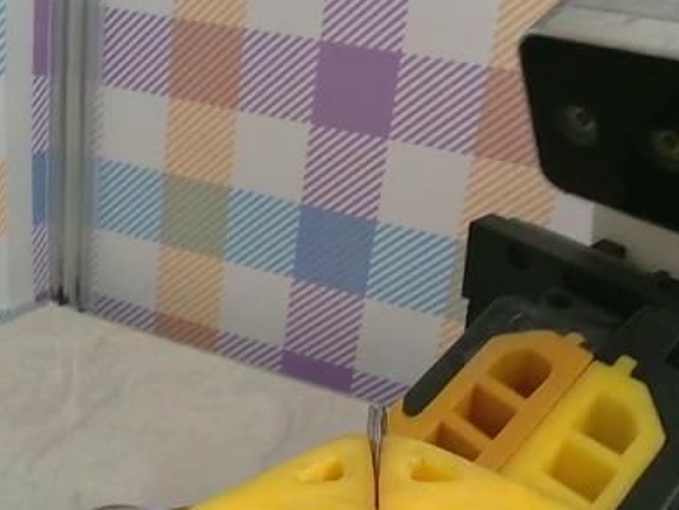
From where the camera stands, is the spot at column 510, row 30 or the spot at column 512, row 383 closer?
The spot at column 512, row 383.
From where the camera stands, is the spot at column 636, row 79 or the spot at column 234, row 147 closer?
The spot at column 636, row 79.
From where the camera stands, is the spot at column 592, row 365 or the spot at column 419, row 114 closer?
The spot at column 592, row 365.
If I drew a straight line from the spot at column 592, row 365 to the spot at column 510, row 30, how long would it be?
56.4 centimetres.
